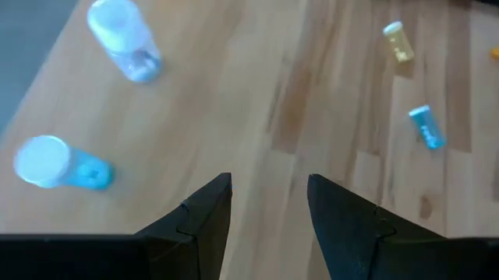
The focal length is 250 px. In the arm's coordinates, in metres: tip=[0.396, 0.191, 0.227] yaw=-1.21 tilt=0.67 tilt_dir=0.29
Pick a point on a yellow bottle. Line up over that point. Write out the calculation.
Yellow bottle: pixel (394, 33)
Spot straight below the gripper: (249, 212)
Offset right in the picture ≈ 0.237 m
Offset up in the picture ≈ 0.283 m
Picture right, in the arm's axes = (cos(yaw), sin(yaw)) = (cos(-1.21), sin(-1.21)) = (0.353, -0.936)
Picture up, in the arm's axes = (-sin(yaw), cos(yaw)) = (0.936, 0.353)
Move = offset right × picture right + offset up × picture up = 0.237 × (0.353, -0.936) + 0.283 × (0.936, 0.353) = (0.349, -0.122) m
New position = tip + move = (0.396, 0.191) + (0.349, -0.122) = (0.745, 0.069) m
Distance to move = √(0.349² + (-0.122)²) = 0.370 m
Lined up before the move (within 0.02 m)? 0.370 ≥ 0.02, so no
